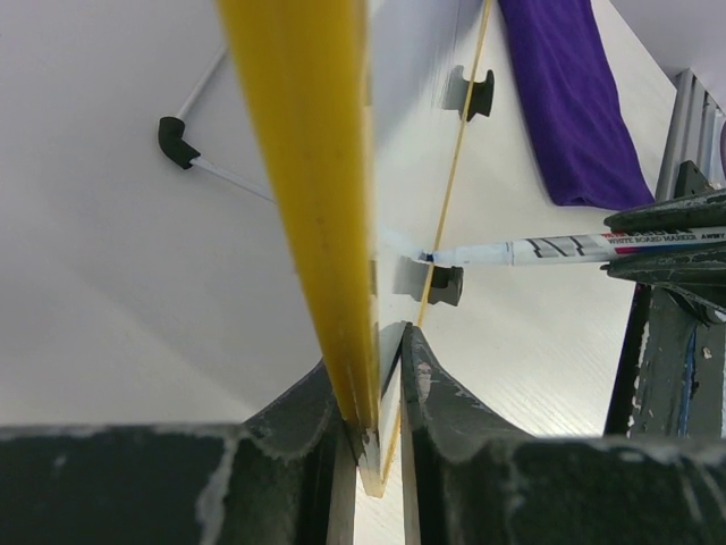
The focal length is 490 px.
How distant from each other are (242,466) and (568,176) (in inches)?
15.17

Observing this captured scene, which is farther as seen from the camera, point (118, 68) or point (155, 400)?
point (118, 68)

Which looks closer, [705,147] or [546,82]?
[546,82]

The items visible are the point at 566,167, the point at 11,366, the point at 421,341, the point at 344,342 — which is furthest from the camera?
the point at 566,167

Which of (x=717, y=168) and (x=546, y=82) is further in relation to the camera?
(x=717, y=168)

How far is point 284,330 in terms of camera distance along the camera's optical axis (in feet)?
0.774

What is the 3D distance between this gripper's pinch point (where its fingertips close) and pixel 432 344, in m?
0.136

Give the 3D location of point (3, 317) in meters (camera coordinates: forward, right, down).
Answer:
(0.183, -0.131, 0.016)

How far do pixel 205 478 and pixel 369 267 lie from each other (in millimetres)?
35

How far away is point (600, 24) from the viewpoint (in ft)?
1.763

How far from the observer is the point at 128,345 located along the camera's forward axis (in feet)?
0.659

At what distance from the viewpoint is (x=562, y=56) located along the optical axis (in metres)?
0.428

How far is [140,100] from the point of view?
235mm

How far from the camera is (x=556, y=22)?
1.467 feet

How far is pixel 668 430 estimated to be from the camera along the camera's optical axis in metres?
0.368

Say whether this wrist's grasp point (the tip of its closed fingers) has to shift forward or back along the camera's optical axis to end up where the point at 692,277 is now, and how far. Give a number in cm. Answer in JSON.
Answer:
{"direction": "forward", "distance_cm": 2.3}

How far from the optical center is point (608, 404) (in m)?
0.342

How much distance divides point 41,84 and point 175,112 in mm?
54

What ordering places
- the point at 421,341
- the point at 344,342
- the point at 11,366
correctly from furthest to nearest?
the point at 11,366 → the point at 421,341 → the point at 344,342

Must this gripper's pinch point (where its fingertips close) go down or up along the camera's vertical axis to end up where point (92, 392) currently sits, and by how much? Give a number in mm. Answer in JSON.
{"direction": "down", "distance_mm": 27}

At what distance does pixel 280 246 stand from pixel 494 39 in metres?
0.286

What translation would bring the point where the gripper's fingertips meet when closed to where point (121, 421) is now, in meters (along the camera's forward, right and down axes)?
(0.043, -0.098, 0.039)

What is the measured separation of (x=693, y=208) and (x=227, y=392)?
7.55 inches

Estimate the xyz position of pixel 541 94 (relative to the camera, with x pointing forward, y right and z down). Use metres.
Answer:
(0.392, 0.146, -0.145)

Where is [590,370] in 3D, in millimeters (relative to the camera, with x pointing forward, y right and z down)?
(342, 163, 70)

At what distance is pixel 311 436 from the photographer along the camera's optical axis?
0.069 m

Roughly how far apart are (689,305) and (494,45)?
29.2 cm
